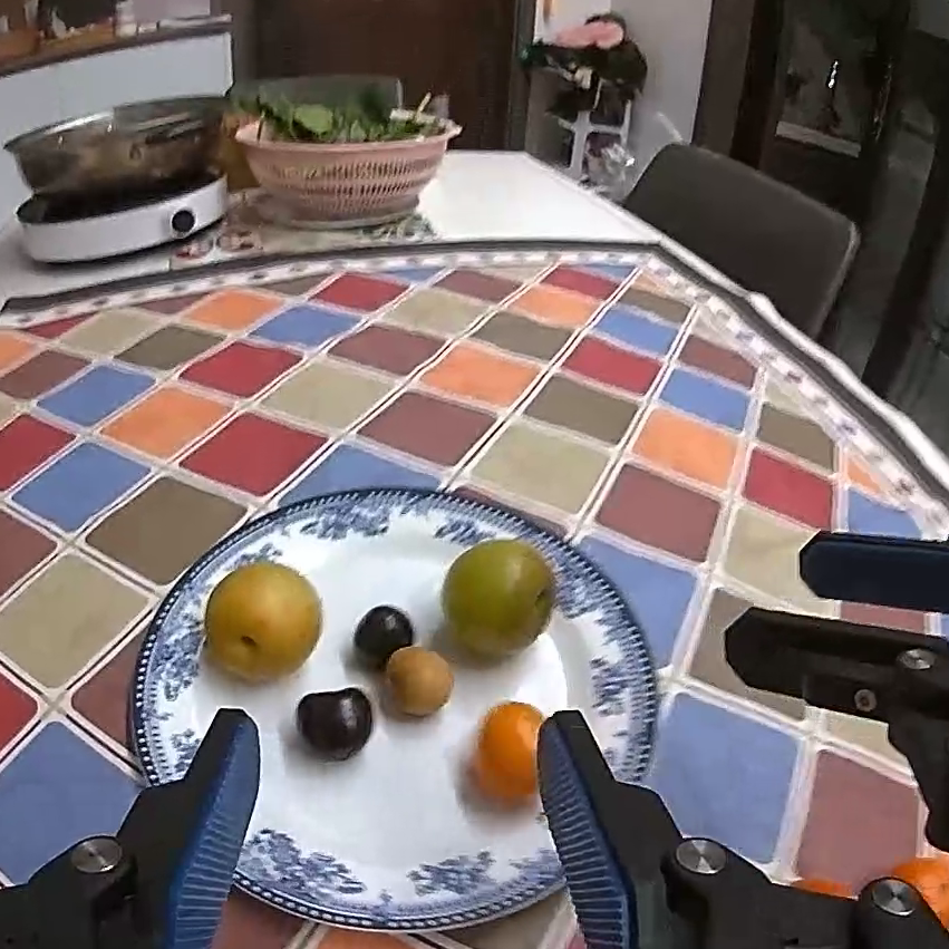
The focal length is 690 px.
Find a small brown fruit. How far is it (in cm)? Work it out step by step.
Location: (417, 680)
Endpoints: (418, 646), (418, 718)
Span in the image = 718 - 646 = 72 px
True span ≈ 2.9 cm
Depth = focal length * true span / span in the image = 690 * 2.9 / 72 = 27.8 cm
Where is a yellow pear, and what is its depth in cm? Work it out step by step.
Location: (261, 620)
Endpoints: (262, 561), (262, 683)
Span in the image = 683 - 561 = 122 px
True span ≈ 4.8 cm
Depth = focal length * true span / span in the image = 690 * 4.8 / 122 = 27.1 cm
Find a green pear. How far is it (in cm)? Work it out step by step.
Location: (499, 584)
Endpoints: (491, 540), (507, 657)
Span in the image = sqrt((507 - 491)^2 + (657 - 540)^2) = 118 px
True span ≈ 4.9 cm
Depth = focal length * true span / span in the image = 690 * 4.9 / 118 = 28.7 cm
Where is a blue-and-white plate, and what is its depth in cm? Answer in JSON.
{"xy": [284, 865], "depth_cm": 21.9}
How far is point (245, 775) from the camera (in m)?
0.113
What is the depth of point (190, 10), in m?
1.436
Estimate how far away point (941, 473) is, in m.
0.421
